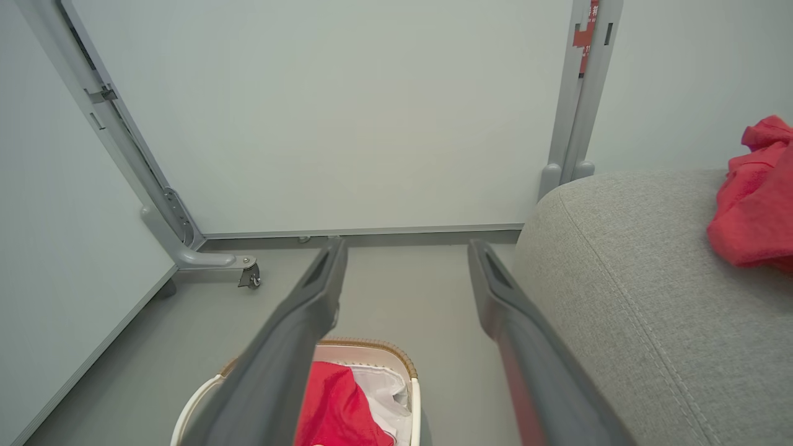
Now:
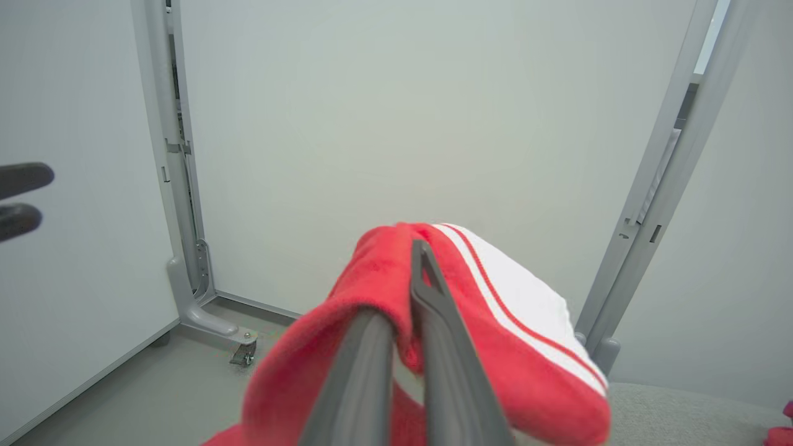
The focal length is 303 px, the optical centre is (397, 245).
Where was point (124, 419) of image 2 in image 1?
[160, 359]
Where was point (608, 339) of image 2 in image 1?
[582, 162]
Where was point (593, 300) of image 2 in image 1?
[561, 126]
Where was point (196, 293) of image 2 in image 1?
[185, 243]
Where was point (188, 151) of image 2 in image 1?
[114, 96]
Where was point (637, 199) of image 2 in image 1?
out of view
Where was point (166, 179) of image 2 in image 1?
[100, 127]
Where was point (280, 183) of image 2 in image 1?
[219, 96]
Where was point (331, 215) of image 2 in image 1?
[282, 116]
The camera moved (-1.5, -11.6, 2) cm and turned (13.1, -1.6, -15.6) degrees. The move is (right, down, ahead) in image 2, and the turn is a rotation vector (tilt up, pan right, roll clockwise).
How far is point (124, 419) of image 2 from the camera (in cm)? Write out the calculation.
Match in image 1: (160, 359)
Lens distortion: too large to triangulate
Depth ≈ 60.9 cm
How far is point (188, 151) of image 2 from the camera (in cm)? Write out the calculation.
Match in image 1: (114, 96)
Lens distortion: too large to triangulate
Depth ≈ 75.5 cm
